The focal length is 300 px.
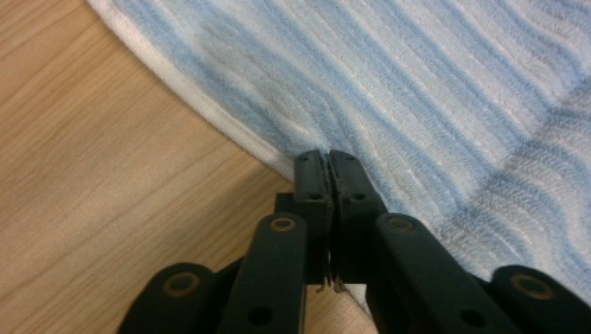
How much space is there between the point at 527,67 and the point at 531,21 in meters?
0.022

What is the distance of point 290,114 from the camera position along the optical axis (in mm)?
119

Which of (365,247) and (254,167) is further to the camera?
(254,167)

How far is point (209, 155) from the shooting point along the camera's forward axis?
113mm

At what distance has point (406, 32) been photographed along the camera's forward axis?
0.128 m

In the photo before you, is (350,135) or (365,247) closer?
(365,247)

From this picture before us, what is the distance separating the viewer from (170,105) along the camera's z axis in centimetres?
11.5

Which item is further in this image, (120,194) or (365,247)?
(120,194)

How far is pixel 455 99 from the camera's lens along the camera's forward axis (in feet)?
0.412

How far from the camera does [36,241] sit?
0.105 m

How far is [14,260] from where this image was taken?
10.3 centimetres

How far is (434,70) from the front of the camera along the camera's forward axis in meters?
0.127

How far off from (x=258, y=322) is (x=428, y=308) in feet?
0.092

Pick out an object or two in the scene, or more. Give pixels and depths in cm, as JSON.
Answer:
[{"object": "white hem", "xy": [230, 131], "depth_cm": 11.5}]

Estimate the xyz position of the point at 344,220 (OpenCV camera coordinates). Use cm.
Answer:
(1.3, 1.4, 7.9)

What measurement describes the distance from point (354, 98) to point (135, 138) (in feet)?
0.280

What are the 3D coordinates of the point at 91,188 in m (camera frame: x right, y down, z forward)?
(-0.074, 0.008, 0.108)

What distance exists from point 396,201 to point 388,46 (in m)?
0.065
